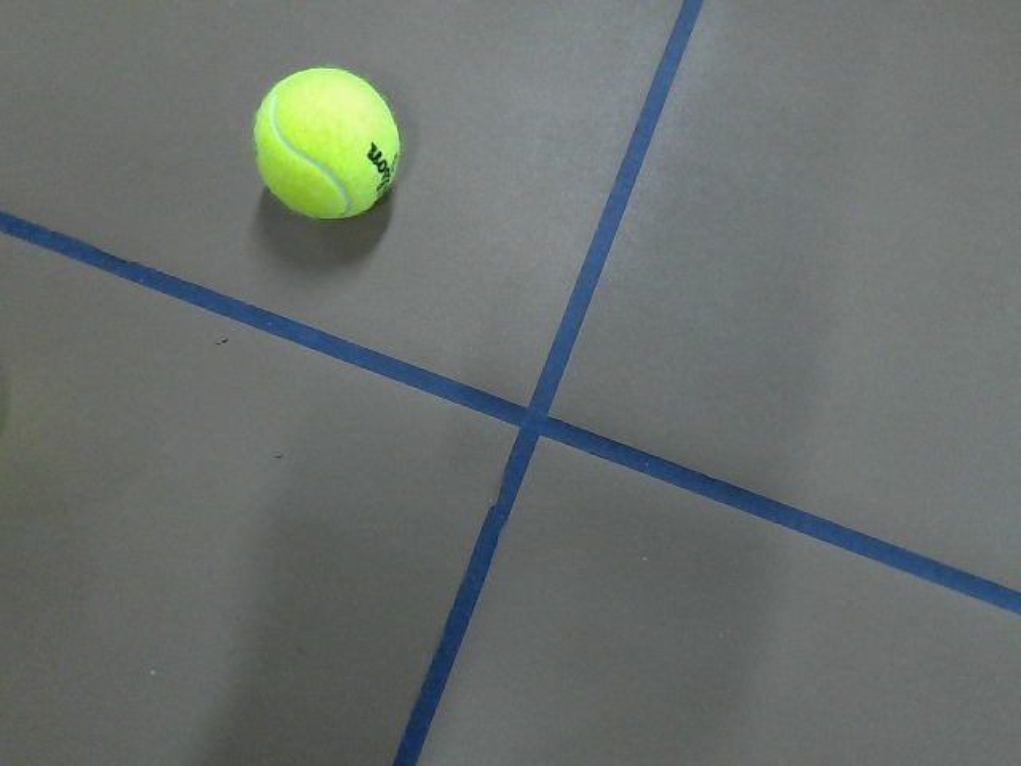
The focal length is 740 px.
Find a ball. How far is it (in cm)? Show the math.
Position in the image: (327, 139)
Edges: (327, 69), (327, 217)
Size in pixels = 217 − 69 = 148 px
True size ≈ 6.5 cm
Distance from the camera = focal length × true size / size in pixels = 740 × 6.5 / 148 = 32.5 cm
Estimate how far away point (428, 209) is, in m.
0.378
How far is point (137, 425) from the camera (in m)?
0.357
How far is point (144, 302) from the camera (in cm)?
36.8
